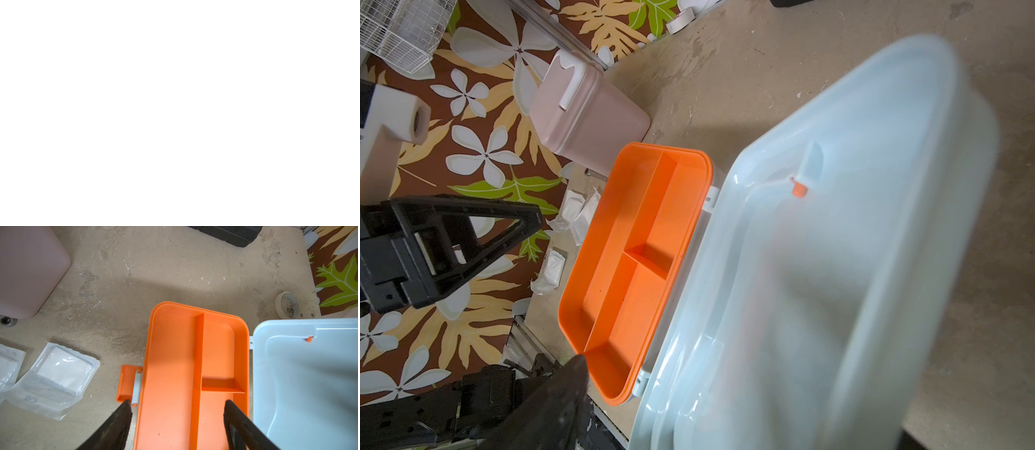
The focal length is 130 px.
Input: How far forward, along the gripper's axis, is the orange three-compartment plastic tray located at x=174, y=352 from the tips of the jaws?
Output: 9.3 cm
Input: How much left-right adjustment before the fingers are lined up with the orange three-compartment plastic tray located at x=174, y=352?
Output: 0.6 cm left
